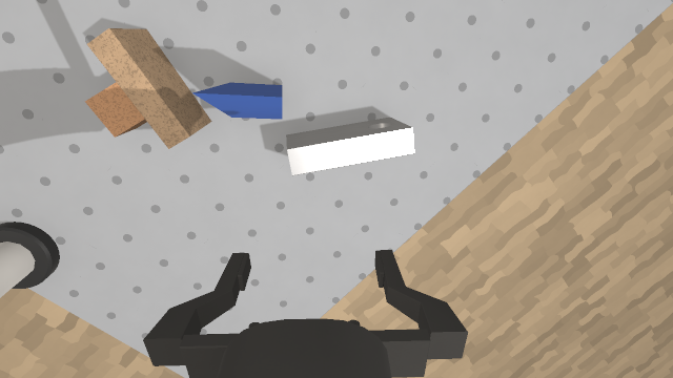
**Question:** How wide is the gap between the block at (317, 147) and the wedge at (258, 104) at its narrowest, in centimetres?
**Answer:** About 2 centimeters.

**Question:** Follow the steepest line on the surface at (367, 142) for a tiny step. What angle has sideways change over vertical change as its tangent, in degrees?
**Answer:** About 89°.

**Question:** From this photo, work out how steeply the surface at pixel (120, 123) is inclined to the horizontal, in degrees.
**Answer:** About 0°.

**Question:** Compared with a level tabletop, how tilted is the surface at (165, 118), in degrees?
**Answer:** About 10°.

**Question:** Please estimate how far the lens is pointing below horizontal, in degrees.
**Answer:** About 69°.

